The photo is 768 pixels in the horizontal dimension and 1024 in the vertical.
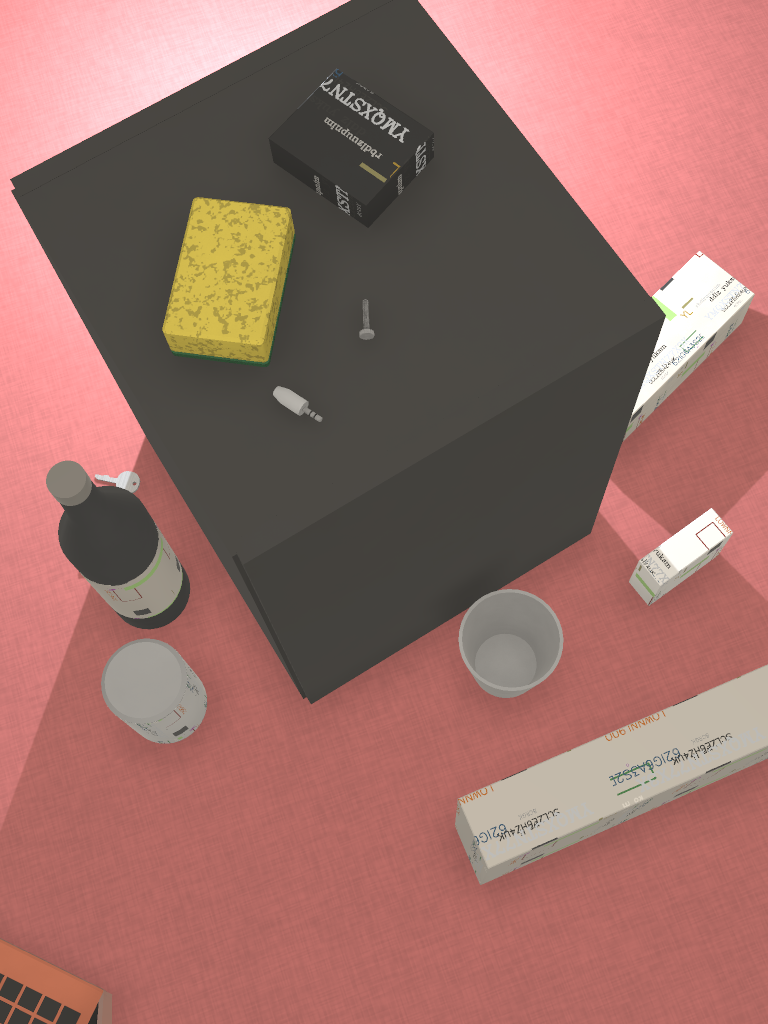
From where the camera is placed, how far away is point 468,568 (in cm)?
110.2

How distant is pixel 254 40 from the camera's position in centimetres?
145.8

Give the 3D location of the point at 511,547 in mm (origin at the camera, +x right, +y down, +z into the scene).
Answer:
(110, 31, 1124)

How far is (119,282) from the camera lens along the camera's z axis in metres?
0.86

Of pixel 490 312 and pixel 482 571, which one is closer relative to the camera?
pixel 490 312

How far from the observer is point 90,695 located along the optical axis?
3.991ft

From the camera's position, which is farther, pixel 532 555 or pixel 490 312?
pixel 532 555

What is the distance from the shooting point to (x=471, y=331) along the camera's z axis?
83.6cm

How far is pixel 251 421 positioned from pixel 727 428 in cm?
62.4

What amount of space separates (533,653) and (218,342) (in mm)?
524

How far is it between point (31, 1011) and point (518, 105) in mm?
1025

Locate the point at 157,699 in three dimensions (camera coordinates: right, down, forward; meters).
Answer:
(-0.192, 0.159, 1.101)

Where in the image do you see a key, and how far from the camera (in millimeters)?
(123, 480), 1284 millimeters

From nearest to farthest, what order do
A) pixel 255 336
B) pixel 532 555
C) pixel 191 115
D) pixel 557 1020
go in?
pixel 255 336 < pixel 191 115 < pixel 557 1020 < pixel 532 555

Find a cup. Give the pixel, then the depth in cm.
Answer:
(510, 642), 121.3 cm

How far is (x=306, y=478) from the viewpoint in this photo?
0.81m

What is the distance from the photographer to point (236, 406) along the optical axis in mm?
825

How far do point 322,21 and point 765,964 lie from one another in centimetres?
84.6

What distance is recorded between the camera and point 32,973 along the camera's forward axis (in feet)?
3.69
